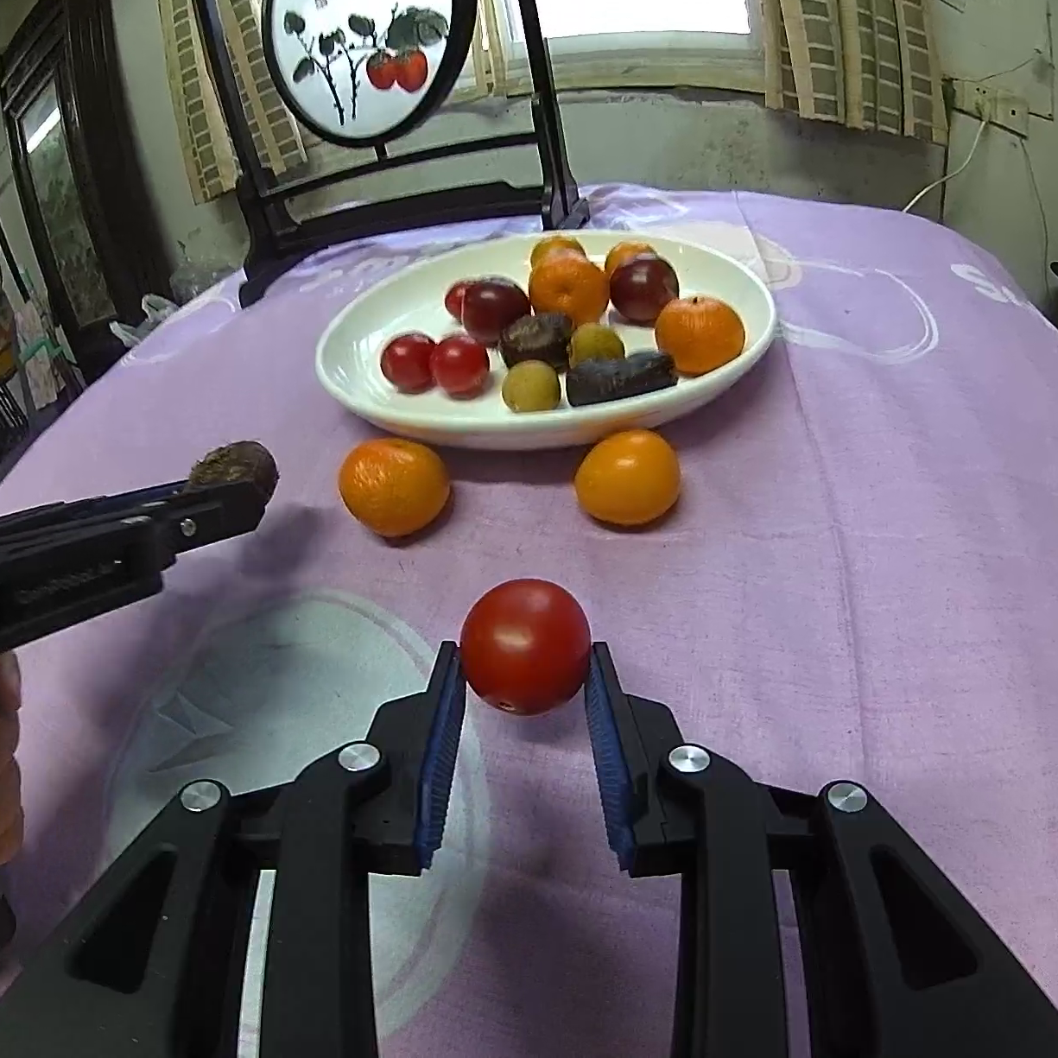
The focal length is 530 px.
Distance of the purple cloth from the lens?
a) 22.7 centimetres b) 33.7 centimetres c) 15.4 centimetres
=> c
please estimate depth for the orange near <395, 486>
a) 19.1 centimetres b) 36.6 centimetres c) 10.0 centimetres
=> a
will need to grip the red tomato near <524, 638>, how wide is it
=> 2.8 centimetres
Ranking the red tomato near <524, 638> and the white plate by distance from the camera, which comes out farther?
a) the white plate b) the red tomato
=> a
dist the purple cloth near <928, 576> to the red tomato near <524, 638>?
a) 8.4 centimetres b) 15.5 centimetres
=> b
